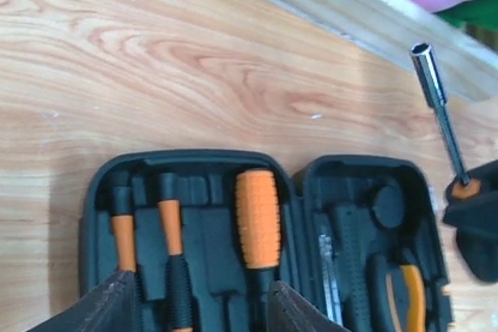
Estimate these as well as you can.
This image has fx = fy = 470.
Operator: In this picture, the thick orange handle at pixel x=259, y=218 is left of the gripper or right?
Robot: Right.
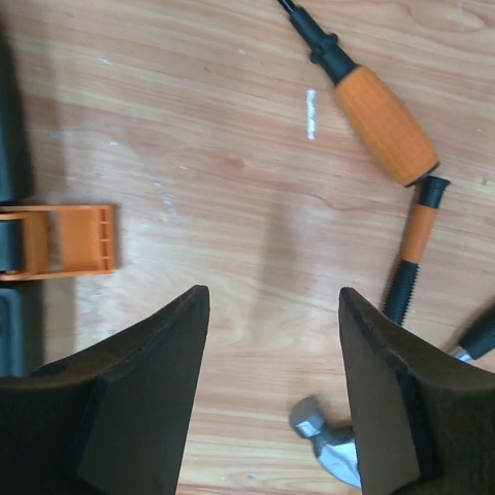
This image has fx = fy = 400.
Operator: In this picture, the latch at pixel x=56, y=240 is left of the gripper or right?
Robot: Left.
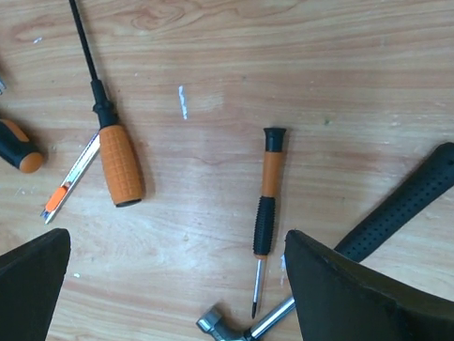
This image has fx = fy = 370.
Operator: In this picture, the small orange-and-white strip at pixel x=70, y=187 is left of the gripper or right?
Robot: Left.
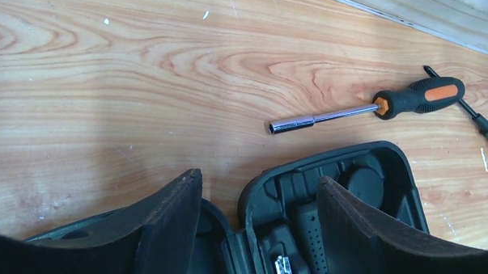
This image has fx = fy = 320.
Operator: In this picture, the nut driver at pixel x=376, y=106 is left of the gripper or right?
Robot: Right.
